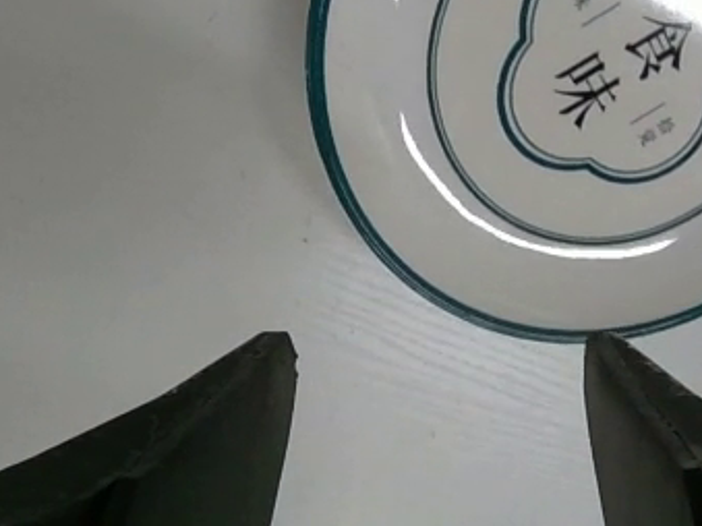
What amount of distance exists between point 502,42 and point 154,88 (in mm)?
100

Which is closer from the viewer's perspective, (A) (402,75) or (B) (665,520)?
(B) (665,520)

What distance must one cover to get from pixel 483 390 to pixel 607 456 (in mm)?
175

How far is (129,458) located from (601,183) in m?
0.195

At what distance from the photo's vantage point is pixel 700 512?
0.070 metres

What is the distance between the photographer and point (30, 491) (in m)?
0.083

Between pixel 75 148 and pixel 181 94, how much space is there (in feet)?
0.114

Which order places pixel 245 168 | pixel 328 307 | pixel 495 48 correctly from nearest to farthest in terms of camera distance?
pixel 495 48 → pixel 245 168 → pixel 328 307

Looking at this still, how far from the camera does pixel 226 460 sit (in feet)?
0.369

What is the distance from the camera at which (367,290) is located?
27.2 centimetres

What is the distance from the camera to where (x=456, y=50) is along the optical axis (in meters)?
0.229

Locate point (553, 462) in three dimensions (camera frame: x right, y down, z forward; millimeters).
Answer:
(80, 79, 313)

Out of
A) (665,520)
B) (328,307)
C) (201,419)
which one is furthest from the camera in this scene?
(328,307)

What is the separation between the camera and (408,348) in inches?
11.19

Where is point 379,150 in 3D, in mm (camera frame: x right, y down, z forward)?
(9, -33, 242)

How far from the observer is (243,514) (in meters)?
0.120

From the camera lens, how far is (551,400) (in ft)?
0.980

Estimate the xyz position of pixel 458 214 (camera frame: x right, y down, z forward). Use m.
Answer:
(0.034, -0.015, 0.253)

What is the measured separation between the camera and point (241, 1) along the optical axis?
0.228 meters

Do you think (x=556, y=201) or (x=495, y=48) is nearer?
(x=495, y=48)

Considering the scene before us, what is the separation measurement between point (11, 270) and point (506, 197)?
15.4 centimetres

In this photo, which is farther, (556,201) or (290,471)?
(290,471)

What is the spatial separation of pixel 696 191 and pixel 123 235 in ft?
0.600
